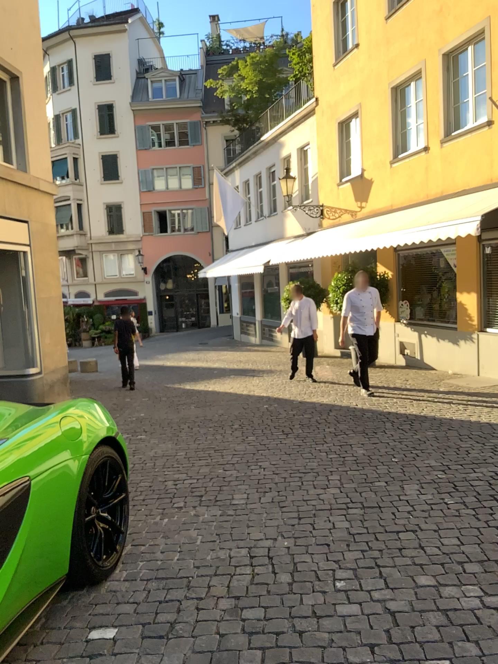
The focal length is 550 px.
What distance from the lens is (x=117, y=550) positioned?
3.02 meters

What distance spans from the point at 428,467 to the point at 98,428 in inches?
104

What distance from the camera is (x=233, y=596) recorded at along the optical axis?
2.57 m

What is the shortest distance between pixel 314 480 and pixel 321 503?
0.50 m

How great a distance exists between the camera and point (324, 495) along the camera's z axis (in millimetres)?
3863

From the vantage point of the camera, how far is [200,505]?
384 cm

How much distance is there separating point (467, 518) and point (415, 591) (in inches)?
37.2

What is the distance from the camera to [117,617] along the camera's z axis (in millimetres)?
2469

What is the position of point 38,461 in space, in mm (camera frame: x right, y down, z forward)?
(-888, 582, 2348)

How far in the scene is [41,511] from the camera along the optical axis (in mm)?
2336

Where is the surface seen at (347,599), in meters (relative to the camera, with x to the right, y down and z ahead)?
(0.44, 1.22, 2.46)

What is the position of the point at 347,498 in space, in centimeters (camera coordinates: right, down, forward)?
(68, 119, 378)

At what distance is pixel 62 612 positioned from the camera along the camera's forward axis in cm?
256

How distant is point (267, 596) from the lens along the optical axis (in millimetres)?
2539

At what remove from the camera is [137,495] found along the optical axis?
13.6 ft
